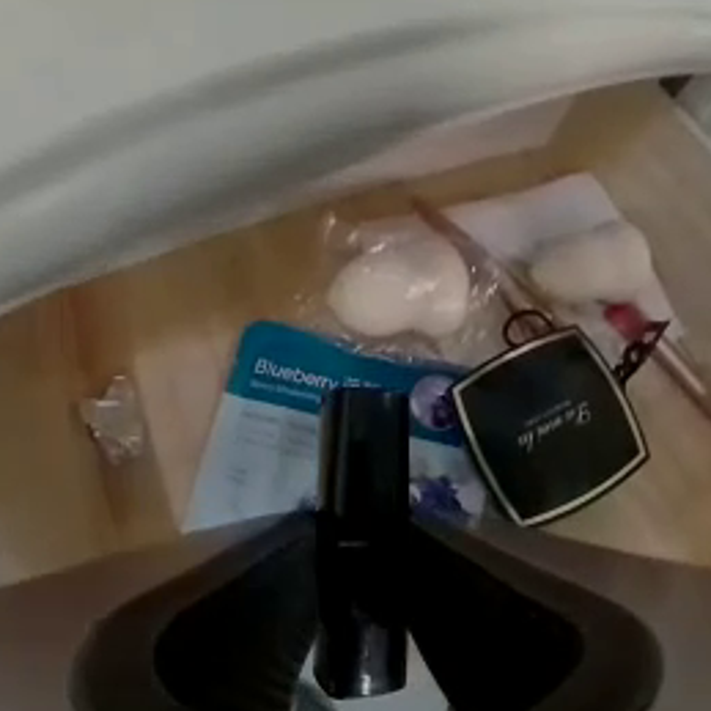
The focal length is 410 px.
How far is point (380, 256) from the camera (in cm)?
16.9
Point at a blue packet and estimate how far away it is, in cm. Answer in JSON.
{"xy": [273, 407], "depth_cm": 16.5}
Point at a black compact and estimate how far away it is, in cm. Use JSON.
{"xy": [550, 424], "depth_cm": 14.0}
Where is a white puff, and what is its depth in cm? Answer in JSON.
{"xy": [391, 284], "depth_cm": 16.6}
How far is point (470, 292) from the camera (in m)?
0.18
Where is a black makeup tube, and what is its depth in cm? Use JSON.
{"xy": [360, 531], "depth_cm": 9.9}
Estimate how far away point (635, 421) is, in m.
0.14
